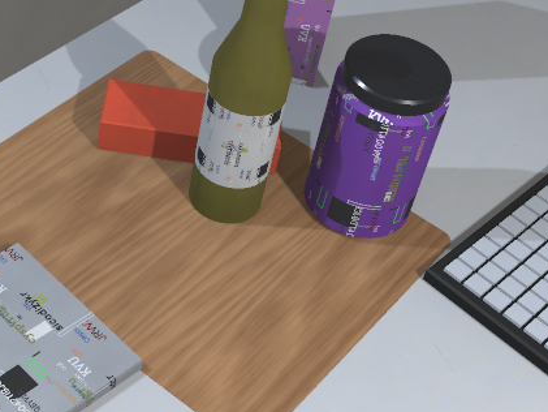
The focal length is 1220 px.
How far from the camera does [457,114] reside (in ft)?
3.671

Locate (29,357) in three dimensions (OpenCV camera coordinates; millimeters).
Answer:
(-169, 104, 834)

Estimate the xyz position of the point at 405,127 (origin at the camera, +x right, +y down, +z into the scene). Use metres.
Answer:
(0.096, -0.058, 0.894)

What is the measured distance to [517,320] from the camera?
0.931 m

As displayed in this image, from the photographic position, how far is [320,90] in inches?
43.63

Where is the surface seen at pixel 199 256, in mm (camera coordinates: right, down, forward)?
(-57, 39, 940)

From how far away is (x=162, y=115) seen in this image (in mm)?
998

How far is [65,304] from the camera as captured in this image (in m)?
0.872

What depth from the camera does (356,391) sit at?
34.54 inches

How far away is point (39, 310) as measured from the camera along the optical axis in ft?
2.832

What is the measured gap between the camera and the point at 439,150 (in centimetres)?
107.9

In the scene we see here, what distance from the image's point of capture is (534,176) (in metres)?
1.077
